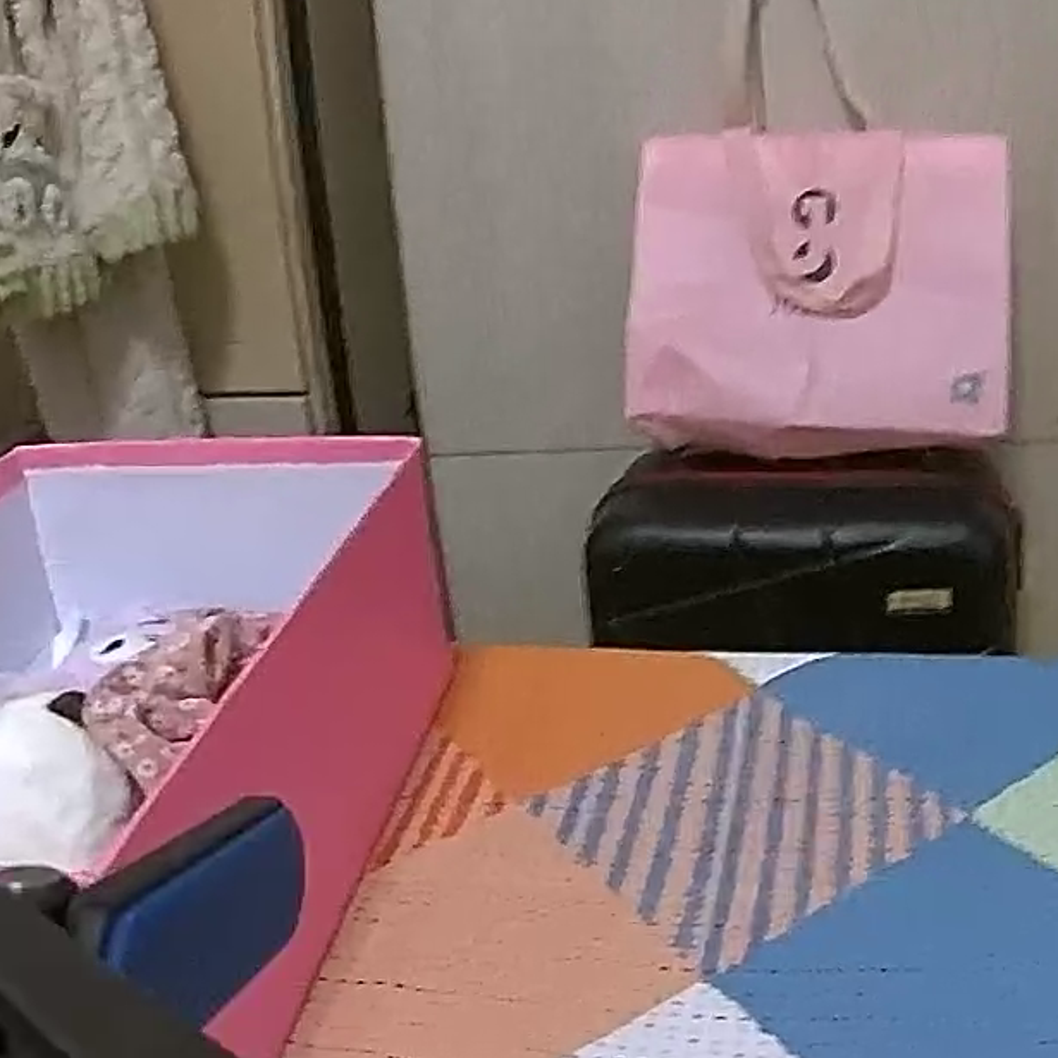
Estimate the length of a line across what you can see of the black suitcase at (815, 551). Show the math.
True span: about 35.4 cm
Endpoints: (585, 551), (1019, 551)
Apparent span = 1019 - 585 = 434 px
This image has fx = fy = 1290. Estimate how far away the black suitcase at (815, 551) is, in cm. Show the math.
Distance = focal length * true span / apparent span = 1290 * 35.4 / 434 = 105.2 cm
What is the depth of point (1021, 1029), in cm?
34.8
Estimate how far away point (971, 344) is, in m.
1.03
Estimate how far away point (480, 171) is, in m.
1.16
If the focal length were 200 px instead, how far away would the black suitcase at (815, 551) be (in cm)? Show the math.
Distance = focal length * true span / apparent span = 200 * 35.4 / 434 = 16.3 cm
